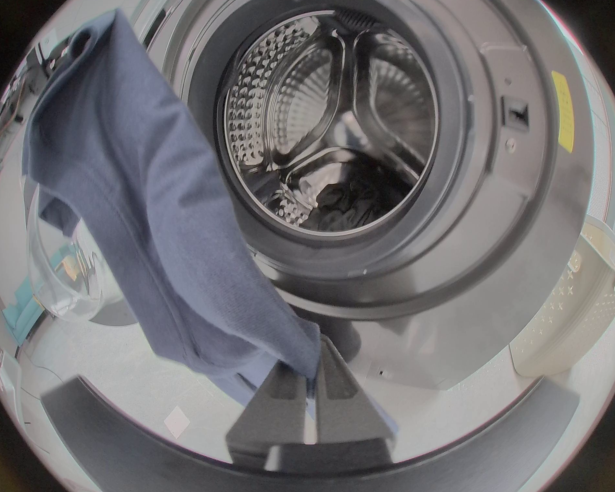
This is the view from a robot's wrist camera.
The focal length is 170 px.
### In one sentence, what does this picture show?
It shows a gripper holding up a blue piece of clothing beside an open front-loading washing machine.

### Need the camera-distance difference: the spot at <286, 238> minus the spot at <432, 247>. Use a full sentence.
The spot at <286, 238> sits deeper in the scene than the spot at <432, 247>, by 14.9 cm.

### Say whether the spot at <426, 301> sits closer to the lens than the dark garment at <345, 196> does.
yes

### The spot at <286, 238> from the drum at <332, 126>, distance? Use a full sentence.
The segment joining the spot at <286, 238> and the drum at <332, 126> has a length of 28.5 cm.

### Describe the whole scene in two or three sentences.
A gripper holds a blue garment in front of a front-loading washing machine with its door open. Some dark and patterned fabric lies at the bottom of the metal drum. A cream container with holes stands on the light floor to the right.

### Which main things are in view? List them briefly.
A gripper, a blue garment, an open washing machine with fabric inside, and a cream container with holes.

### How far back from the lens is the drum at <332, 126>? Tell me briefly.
The drum at <332, 126> sits 33.3 cm from the camera.

